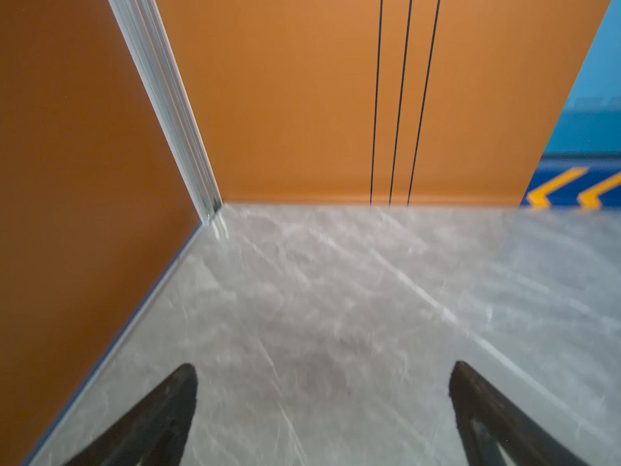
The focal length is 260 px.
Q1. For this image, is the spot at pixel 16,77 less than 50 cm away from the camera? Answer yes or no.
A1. Yes.

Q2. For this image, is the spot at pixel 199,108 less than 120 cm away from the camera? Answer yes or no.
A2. Yes.

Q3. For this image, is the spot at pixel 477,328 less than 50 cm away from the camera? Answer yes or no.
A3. Yes.

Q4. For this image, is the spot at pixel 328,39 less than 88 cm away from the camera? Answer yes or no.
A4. Yes.

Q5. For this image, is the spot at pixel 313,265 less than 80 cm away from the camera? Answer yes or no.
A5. Yes.

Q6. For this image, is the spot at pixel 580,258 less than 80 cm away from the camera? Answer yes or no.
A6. Yes.

